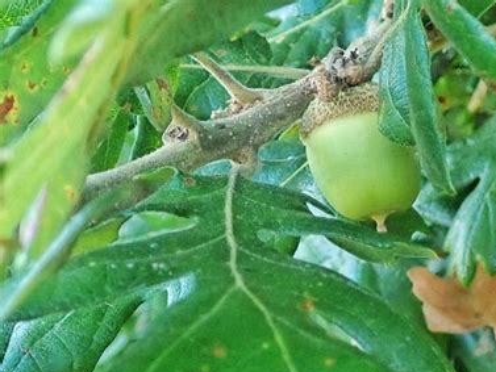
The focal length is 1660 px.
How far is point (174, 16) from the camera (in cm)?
24.5
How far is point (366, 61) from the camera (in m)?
0.318
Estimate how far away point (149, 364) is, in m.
0.245
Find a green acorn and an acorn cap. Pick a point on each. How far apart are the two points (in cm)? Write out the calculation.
Green acorn: pixel (358, 157), depth ≈ 30.2 cm
Acorn cap: pixel (341, 107), depth ≈ 30.5 cm
Gap across the image ≈ 1.0 cm
Depth gap = 30.5 - 30.2 = 0.3 cm
Straight-line distance = sqrt(gap across the image^2 + depth gap^2) = sqrt(1.0^2 + 0.3^2) = 1.0 cm
